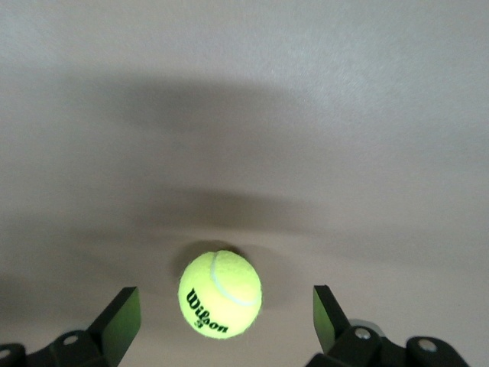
How far does the arm still need to advance before the fingertips are even with the yellow-green tennis ball (cm)? No need to be exact. Spell it out. Answer: Five centimetres.
gripper axis vs the yellow-green tennis ball: inside 1 centimetre? Answer: No.
